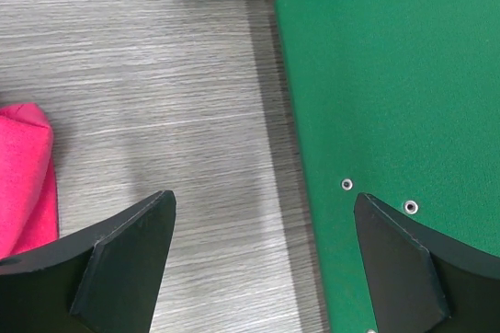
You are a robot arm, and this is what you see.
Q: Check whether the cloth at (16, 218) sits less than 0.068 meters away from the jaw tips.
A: no
